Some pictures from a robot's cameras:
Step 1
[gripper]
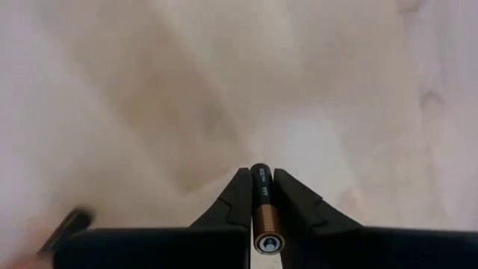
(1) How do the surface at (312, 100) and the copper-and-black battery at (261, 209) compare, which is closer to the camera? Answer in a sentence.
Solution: Of the copper-and-black battery at (261, 209) and the surface at (312, 100), the one nearer the lens is the copper-and-black battery at (261, 209).
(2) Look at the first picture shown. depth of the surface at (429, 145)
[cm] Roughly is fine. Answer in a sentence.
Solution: By my estimate, the surface at (429, 145) is 14 centimetres from the camera.
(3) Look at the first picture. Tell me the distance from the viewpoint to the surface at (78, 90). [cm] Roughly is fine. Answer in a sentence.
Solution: From where the picture was taken, the surface at (78, 90) is about 11 centimetres away.
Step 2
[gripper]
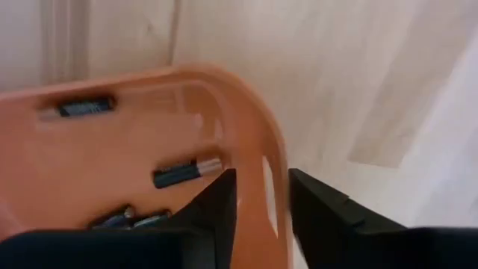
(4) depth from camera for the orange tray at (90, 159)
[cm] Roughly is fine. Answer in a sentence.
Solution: The orange tray at (90, 159) is at a depth of 15 centimetres.
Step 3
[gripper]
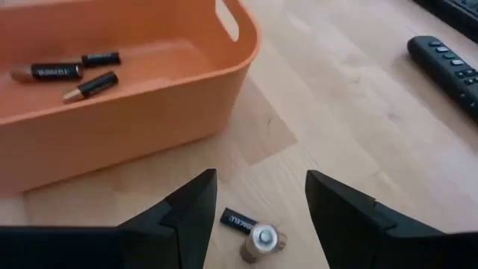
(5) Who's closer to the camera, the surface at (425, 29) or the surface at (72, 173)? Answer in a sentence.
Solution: The nearer to the camera, of the surface at (425, 29) and the surface at (72, 173), is the surface at (72, 173).
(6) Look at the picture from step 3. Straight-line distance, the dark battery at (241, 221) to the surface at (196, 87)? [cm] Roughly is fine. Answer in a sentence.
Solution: The direct distance between the dark battery at (241, 221) and the surface at (196, 87) works out to 9 centimetres.
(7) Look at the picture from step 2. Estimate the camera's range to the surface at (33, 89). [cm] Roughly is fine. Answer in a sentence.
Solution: The z-distance from the camera to the surface at (33, 89) is 13 centimetres.
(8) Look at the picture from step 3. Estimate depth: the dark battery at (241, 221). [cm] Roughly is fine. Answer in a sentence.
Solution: The distance from the camera to the dark battery at (241, 221) is 16 centimetres.
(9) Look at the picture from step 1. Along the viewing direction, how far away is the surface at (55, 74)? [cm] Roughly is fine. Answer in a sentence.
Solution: From the lens, the surface at (55, 74) is about 10 centimetres away.
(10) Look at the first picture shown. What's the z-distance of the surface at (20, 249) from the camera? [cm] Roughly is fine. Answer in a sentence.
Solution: The surface at (20, 249) appears at a camera distance of 14 centimetres.
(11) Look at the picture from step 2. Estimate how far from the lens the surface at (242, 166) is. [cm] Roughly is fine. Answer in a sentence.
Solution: The distance from the camera to the surface at (242, 166) is 17 centimetres.
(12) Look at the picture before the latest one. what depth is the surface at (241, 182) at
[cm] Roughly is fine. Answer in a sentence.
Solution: The photo places the surface at (241, 182) at a depth of 17 centimetres.
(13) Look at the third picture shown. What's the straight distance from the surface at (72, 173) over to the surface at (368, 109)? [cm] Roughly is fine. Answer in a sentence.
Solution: The vector from the surface at (72, 173) to the surface at (368, 109) has a length of 24 centimetres.
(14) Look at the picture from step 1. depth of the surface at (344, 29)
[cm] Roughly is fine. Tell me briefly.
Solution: The depth of the surface at (344, 29) is 11 centimetres.
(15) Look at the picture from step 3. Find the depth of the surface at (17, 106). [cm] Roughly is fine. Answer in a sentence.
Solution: The range from the camera to the surface at (17, 106) is 19 centimetres.
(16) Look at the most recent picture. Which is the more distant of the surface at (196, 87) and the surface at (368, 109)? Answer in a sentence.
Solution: As for the surface at (196, 87) and the surface at (368, 109), the farther away is the surface at (368, 109).
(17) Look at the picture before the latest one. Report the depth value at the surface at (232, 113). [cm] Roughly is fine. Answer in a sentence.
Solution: From the lens, the surface at (232, 113) is about 15 centimetres away.
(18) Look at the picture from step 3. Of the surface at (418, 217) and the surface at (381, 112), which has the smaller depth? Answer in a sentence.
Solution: Of the surface at (418, 217) and the surface at (381, 112), nearest the camera position is the surface at (418, 217).
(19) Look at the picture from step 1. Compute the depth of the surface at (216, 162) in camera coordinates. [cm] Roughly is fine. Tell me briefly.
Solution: The surface at (216, 162) is at a depth of 13 centimetres.
